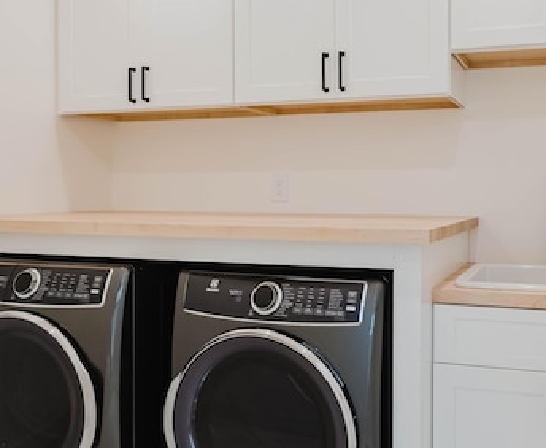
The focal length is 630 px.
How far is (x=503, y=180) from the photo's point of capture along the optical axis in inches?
94.1

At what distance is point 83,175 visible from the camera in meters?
2.94

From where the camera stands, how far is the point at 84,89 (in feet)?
8.89

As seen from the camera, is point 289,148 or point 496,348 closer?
point 496,348

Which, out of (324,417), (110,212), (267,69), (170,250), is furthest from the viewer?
(110,212)

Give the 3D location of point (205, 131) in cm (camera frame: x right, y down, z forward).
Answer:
(-30, -43, 291)

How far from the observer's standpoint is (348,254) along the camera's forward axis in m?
1.71

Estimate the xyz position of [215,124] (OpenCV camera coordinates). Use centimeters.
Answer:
(-26, -45, 289)

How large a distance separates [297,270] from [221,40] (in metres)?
1.10

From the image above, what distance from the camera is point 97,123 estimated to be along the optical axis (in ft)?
9.94

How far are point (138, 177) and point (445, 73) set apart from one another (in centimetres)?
158

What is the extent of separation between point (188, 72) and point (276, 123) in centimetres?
46

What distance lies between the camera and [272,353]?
1.69 meters

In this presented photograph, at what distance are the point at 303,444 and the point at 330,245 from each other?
53 cm

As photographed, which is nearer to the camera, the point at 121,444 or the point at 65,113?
the point at 121,444

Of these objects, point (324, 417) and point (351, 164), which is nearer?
point (324, 417)

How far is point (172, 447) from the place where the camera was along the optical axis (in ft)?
5.94

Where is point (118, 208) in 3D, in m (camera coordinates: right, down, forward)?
(-0.74, -0.07, 3.11)

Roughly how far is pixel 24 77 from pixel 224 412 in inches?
63.9

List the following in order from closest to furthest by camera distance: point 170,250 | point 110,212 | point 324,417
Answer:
point 324,417, point 170,250, point 110,212

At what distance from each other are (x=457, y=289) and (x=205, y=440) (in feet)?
2.72

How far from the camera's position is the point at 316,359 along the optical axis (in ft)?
5.35

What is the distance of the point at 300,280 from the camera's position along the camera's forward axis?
1711 millimetres
